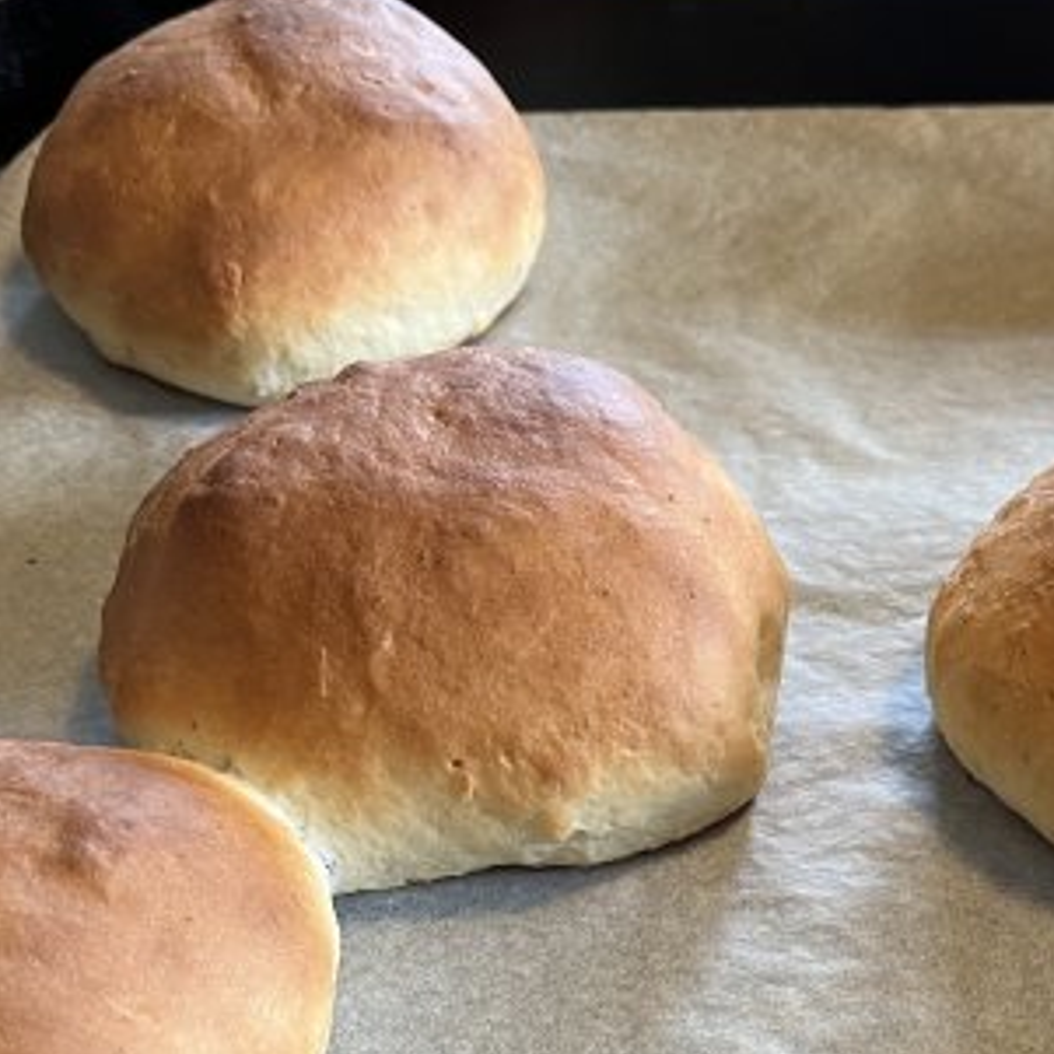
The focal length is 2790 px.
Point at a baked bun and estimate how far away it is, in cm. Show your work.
Position in the image: (456, 614)
Edges: (113, 593), (779, 642)
Size in pixels = sqrt((779 - 113)^2 + (642 - 593)^2) = 668 px
Physical size ≈ 10.3 cm
Depth = focal length * physical size / size in pixels = 2790 * 10.3 / 668 = 43.0 cm
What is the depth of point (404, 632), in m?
0.425
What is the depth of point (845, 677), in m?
0.466
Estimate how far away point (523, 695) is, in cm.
42.5
